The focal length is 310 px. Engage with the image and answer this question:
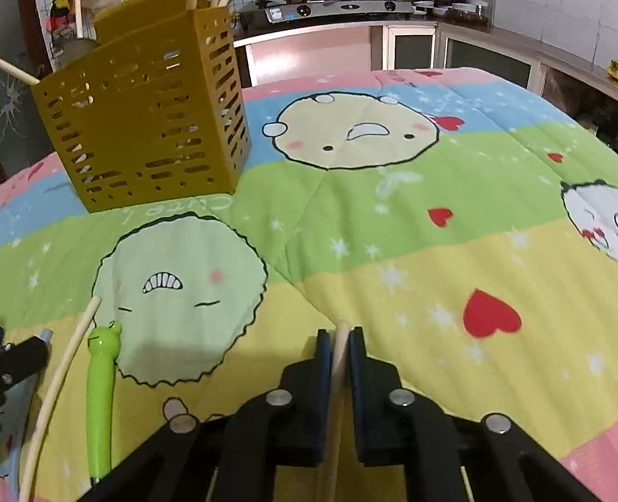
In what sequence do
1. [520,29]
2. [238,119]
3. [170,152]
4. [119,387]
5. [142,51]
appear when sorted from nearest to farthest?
[119,387]
[142,51]
[170,152]
[238,119]
[520,29]

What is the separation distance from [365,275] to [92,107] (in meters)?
0.213

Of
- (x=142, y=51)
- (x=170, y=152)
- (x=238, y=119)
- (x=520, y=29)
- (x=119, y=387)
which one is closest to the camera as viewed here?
(x=119, y=387)

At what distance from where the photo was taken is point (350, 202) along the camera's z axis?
7.21 inches

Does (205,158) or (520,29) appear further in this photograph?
(520,29)

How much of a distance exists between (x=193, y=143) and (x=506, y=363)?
8.49 inches

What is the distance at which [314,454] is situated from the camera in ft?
0.201

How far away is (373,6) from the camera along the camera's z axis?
1003mm

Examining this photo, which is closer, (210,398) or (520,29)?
(210,398)

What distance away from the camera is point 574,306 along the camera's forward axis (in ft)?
0.359

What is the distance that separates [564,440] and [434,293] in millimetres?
91

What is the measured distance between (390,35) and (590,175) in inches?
48.91

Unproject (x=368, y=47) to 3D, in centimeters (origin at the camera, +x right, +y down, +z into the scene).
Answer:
(23.4, -87.0, 111.9)

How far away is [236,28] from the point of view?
1.121m

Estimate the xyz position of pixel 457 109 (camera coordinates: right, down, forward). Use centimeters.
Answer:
(14.2, -14.0, 26.0)

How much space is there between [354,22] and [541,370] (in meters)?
1.266

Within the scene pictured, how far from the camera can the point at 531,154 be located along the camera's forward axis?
0.638ft

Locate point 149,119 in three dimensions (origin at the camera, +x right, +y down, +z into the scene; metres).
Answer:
(-0.108, -0.086, 0.176)

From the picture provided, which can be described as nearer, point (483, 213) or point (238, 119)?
point (483, 213)

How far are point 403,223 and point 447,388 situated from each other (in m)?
0.091

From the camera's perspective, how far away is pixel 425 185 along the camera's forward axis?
18.2 cm

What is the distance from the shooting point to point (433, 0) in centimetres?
135.6

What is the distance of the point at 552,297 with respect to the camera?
0.381 ft
